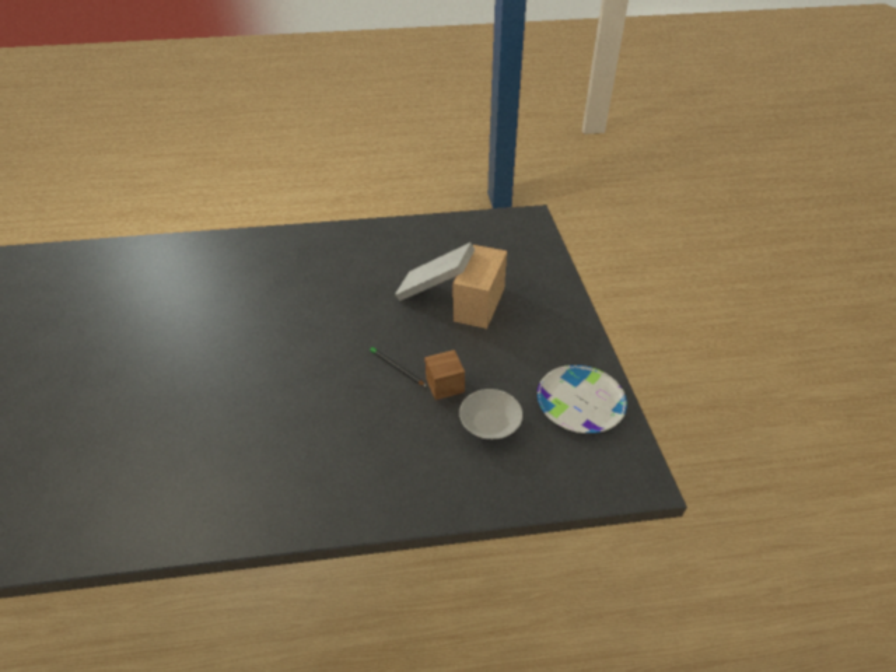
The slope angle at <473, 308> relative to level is 90 deg.
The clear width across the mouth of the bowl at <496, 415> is 9 centimetres.
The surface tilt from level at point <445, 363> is 0 deg.
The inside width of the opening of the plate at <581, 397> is 13 centimetres.
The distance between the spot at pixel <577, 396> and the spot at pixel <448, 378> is 21 centimetres.
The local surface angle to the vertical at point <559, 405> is 90 deg.
